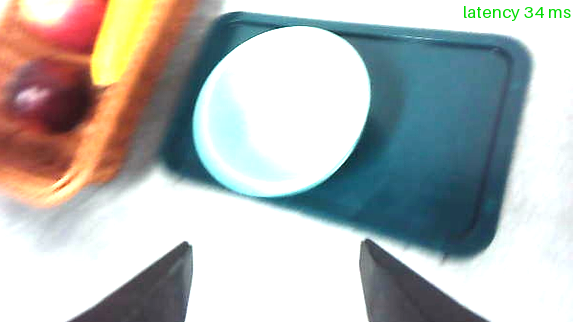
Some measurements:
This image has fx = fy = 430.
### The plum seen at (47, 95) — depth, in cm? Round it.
37

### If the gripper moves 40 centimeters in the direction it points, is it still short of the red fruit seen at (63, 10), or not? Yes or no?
no

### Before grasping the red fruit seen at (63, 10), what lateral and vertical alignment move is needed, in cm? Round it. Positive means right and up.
[-19, 5]

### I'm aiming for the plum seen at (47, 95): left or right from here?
left

